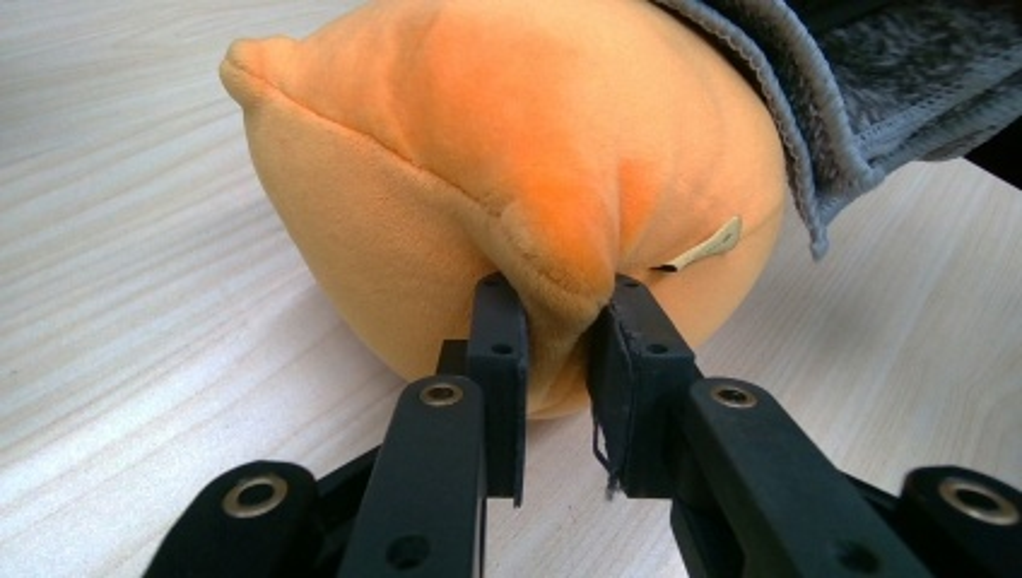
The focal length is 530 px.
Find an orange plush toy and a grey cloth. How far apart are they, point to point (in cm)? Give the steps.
Orange plush toy: at (531, 138), depth ≈ 8.8 cm
Grey cloth: at (888, 90), depth ≈ 14.1 cm
Offset across the image ≈ 10.3 cm
Depth offset = 14.1 - 8.8 = 5.3 cm
Distance = √(offset across the image² + depth offset²) = √(10.3² + 5.3²) = 11.6 cm
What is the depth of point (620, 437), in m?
0.079
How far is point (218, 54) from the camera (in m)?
0.240
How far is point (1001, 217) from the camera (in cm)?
29.0
